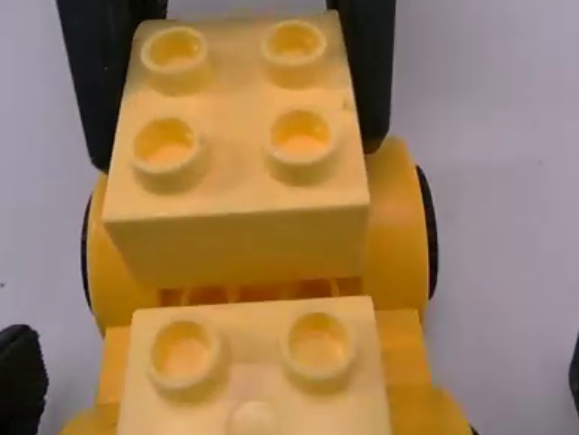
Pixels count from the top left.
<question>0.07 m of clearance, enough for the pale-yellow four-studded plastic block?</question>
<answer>Yes</answer>
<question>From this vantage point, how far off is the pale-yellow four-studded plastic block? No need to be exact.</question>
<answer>The camera sees the pale-yellow four-studded plastic block at a depth of 0.07 m.</answer>
